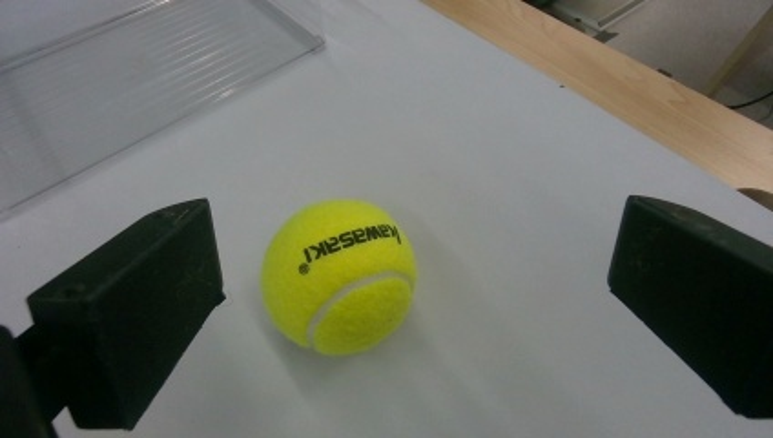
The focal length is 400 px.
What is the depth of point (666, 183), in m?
0.242
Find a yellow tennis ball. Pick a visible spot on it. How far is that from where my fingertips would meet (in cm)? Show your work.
Where the fingertips would meet: pixel (417, 241), depth ≈ 11.2 cm
Yellow tennis ball: pixel (340, 263), depth ≈ 14.7 cm
Forward = object depth − fingertip depth = 14.7 − 11.2 = 3.5 cm
Right of the fingertips ≈ -2.6 cm
Down from the fingertips ≈ 1.0 cm
Straight-line distance = √(forward² + right² + down²) = √(3.5² + (-2.6)² + 1.0²) = 4.5 cm
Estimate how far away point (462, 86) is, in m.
0.292
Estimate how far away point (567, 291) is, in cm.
20.7
